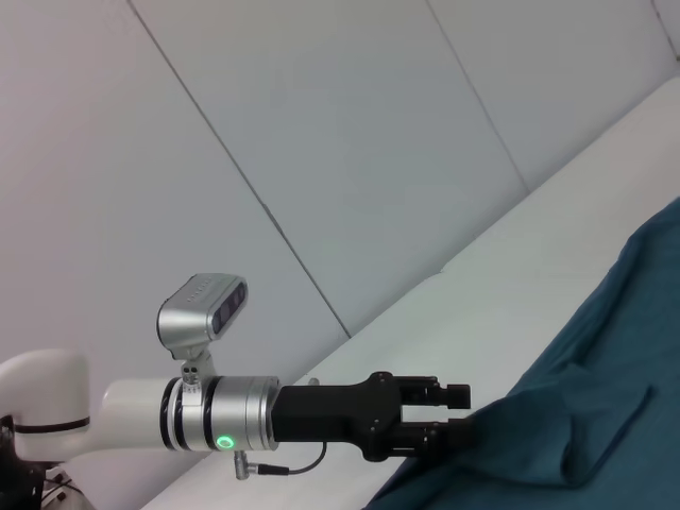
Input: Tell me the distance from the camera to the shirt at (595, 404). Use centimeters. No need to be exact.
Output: 47cm
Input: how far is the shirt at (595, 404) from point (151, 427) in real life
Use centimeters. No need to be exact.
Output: 33cm
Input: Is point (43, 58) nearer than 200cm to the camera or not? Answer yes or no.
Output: yes
